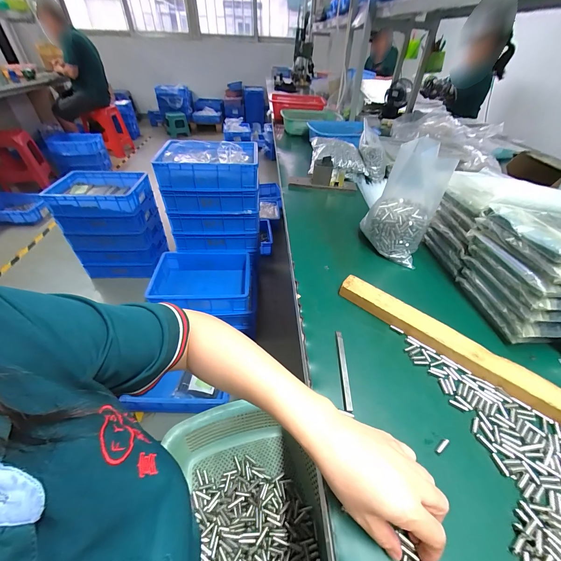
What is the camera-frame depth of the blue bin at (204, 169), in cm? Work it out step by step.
Edges: (152, 165), (258, 167)
Actual span across the line of sight ≈ 45.7 cm
Apparent span = sqrt((258 - 152)^2 + (167 - 165)^2) = 106 px
Focal length ≈ 260 px
Depth = focal length * actual span / apparent span = 260 * 45.7 / 106 = 112.1 cm
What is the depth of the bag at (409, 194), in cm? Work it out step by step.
Edges: (432, 139), (381, 255)
Actual span across the line of sight ≈ 25.9 cm
Apparent span = sqrt((432 - 381)^2 + (255 - 139)^2) = 127 px
Depth = focal length * actual span / apparent span = 260 * 25.9 / 127 = 53.0 cm
